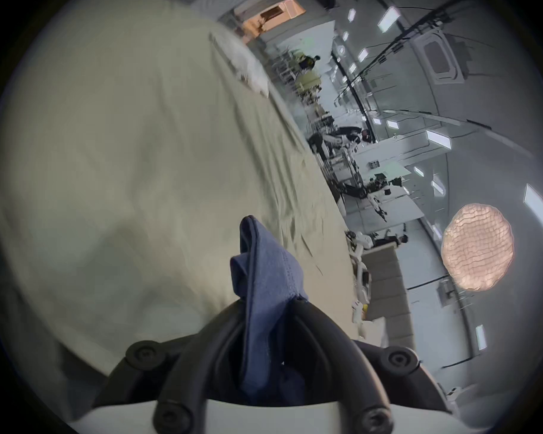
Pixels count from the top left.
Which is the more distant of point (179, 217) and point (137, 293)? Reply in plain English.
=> Point (179, 217) is farther.
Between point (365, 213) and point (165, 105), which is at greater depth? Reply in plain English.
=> Point (365, 213) is farther.
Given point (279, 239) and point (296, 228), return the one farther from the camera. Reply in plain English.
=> Looks like point (296, 228).
